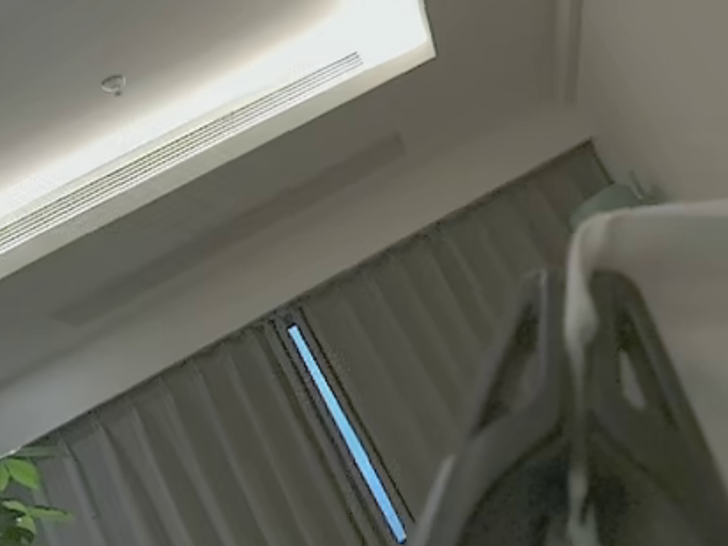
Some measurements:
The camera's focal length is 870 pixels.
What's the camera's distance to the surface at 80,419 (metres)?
3.86 metres
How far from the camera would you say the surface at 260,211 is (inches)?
144 inches
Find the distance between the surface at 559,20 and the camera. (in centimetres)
315 centimetres
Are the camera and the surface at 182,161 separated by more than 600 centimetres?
No
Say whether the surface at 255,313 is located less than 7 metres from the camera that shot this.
Yes
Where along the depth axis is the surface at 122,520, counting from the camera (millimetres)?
3730 millimetres
